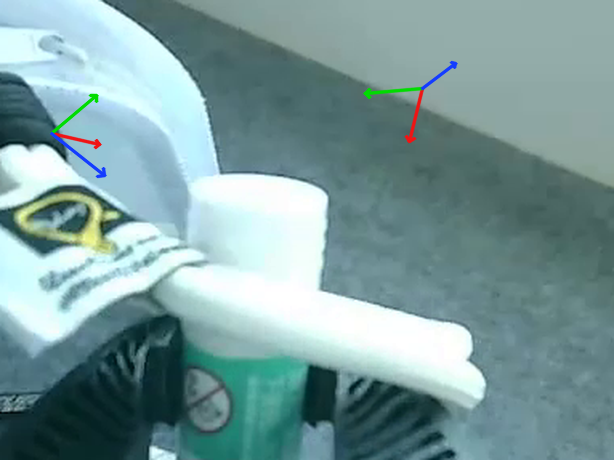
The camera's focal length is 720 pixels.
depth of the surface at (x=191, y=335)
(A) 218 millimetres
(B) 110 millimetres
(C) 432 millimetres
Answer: (B)
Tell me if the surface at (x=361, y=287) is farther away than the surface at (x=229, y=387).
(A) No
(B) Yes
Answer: (B)
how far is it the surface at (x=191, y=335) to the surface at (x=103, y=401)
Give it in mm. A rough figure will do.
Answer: 17 millimetres
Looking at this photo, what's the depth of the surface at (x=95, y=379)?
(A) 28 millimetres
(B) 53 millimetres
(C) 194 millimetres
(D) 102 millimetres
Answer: (D)
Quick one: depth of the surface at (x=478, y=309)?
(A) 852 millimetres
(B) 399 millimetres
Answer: (B)
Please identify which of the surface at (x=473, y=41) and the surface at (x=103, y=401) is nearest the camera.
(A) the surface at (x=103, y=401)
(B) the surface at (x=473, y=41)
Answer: (A)
